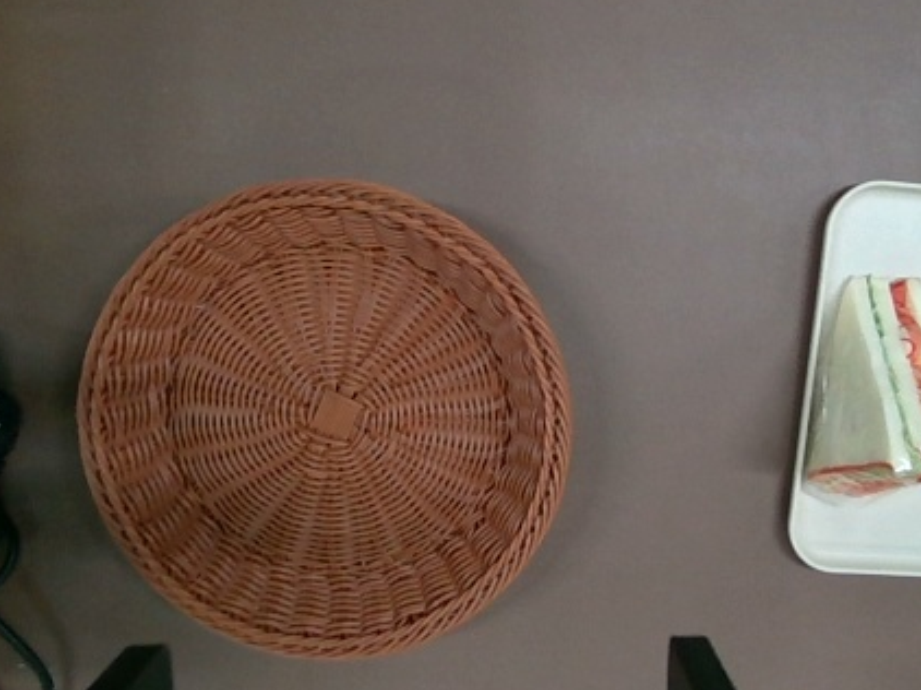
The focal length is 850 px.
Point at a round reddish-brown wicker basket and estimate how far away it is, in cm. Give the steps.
Pixel: (326, 411)
Edge pixels: (79, 419), (570, 419)
Apparent size = 570 − 79 = 491 px
Actual size ≈ 29.0 cm
Depth = focal length × actual size / apparent size = 850 × 29.0 / 491 = 50.2 cm
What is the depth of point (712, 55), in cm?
53.8
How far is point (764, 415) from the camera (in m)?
0.58
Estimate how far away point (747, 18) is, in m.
0.54
